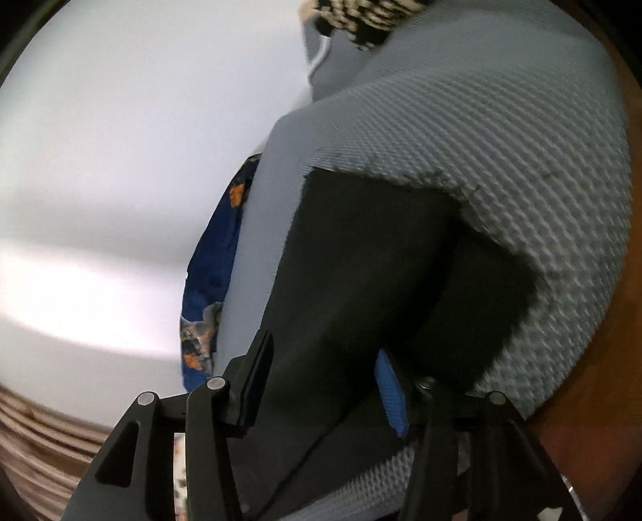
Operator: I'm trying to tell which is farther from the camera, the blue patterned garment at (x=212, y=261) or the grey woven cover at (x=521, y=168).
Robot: blue patterned garment
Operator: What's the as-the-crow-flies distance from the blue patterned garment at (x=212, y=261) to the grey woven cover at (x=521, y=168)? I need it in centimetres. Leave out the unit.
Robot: 68.1
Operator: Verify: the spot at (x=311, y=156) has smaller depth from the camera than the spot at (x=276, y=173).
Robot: yes
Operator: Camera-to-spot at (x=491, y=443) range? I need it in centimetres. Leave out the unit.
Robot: 4.8
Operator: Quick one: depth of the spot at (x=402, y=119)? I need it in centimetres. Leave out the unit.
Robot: 14.1
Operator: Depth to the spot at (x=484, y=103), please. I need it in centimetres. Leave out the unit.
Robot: 8.3
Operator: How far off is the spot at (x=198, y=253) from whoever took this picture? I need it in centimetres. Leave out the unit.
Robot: 65.5
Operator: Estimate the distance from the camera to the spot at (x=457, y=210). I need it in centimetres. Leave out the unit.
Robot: 9.9
